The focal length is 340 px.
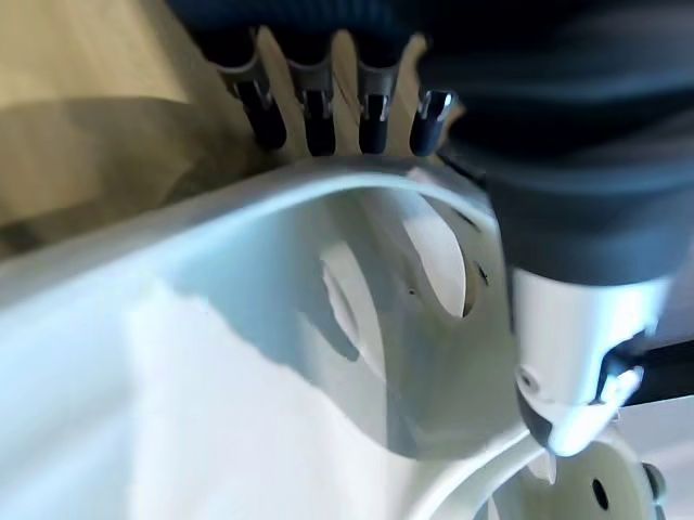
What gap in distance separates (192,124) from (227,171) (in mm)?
21

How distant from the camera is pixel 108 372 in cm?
9.7

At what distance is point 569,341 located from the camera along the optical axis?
7.3cm

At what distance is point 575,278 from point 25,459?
0.129m

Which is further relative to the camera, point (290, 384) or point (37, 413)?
point (290, 384)

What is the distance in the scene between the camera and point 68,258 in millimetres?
88

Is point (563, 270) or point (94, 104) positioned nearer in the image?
point (563, 270)

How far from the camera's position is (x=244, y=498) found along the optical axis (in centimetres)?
11.2

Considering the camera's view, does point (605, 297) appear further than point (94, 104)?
No

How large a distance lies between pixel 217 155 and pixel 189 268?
2.15 inches

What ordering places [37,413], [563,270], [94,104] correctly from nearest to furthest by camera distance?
[563,270] < [37,413] < [94,104]

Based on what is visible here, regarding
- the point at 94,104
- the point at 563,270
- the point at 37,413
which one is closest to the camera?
the point at 563,270

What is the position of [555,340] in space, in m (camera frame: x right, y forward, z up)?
(0.044, 0.074, -0.014)

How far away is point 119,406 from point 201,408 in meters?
0.023

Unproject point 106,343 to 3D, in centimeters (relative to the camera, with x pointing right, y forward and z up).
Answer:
(-7.1, 9.7, -1.9)

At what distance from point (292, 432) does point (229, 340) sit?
43 millimetres

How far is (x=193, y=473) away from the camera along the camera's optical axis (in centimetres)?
10.5

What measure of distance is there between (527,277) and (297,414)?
0.101m

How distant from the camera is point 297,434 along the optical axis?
131mm

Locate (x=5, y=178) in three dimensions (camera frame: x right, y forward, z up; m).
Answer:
(-0.095, 0.091, 0.027)

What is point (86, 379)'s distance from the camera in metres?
0.093

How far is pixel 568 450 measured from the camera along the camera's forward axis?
0.095m

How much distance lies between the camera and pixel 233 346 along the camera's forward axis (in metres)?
0.121
